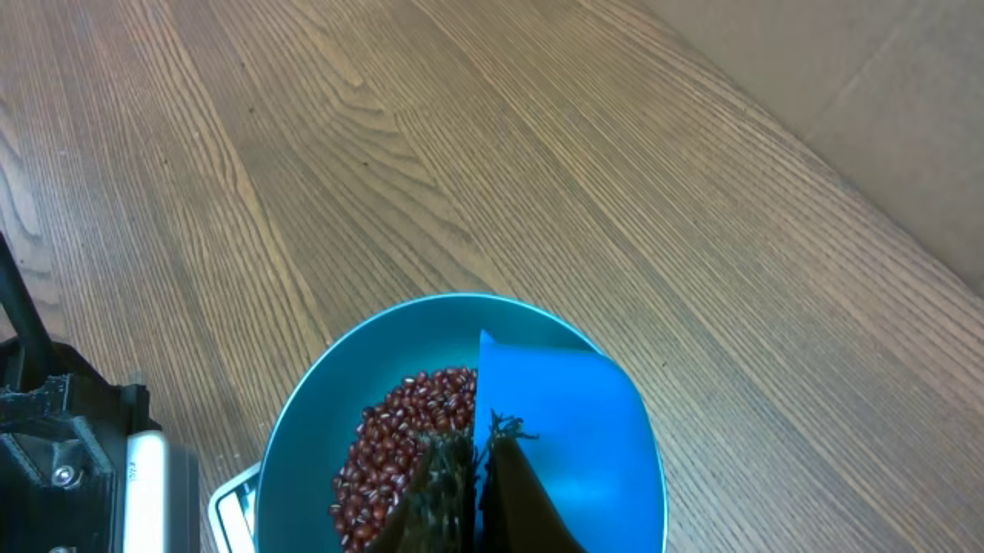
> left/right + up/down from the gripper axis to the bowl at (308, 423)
left 0.085 m and down 0.089 m
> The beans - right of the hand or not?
no
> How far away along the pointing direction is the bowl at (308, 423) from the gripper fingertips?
around 0.110 m
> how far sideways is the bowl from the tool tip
left 0.085 m
